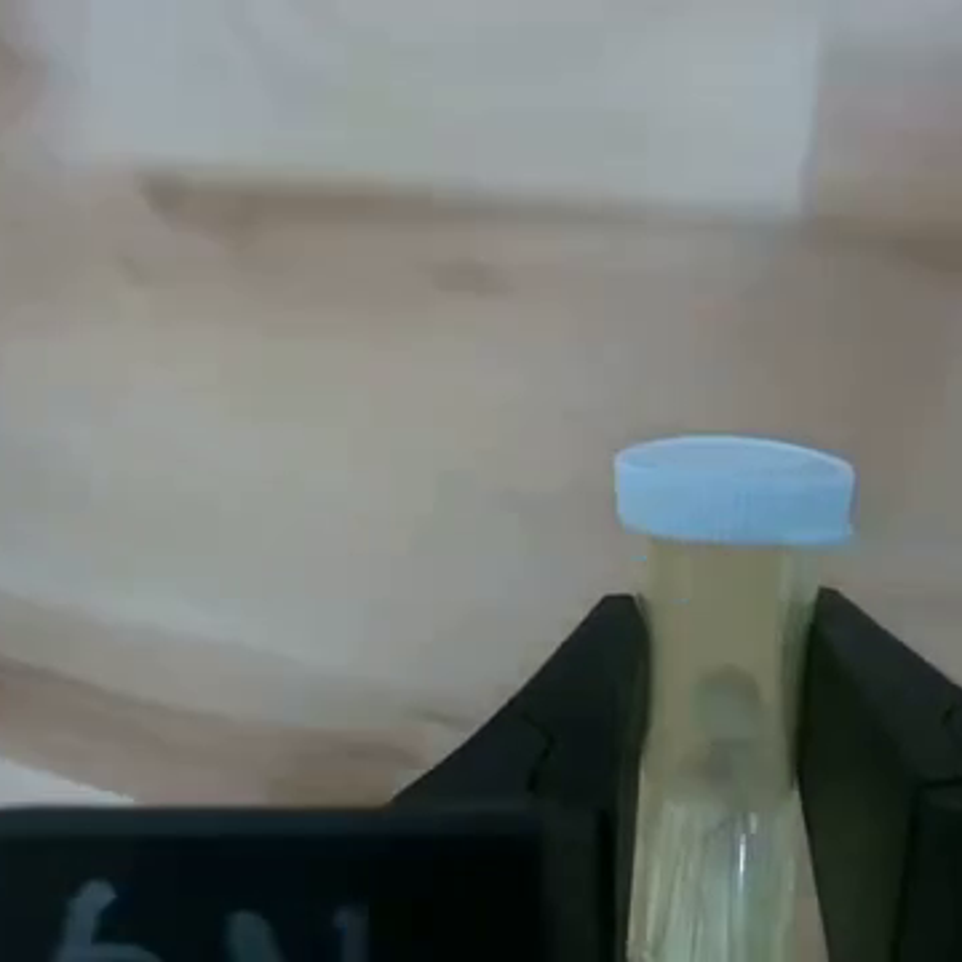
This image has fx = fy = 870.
**In the wrist camera image, what side-to-side and up-down translation aligns the tool tip with the bottle? (Unit: centimeters)**
Right: 0.3 centimetres, then down: 0.3 centimetres

**What's the camera's distance to the bottle? (Unit: centimeters)**
9.8 centimetres

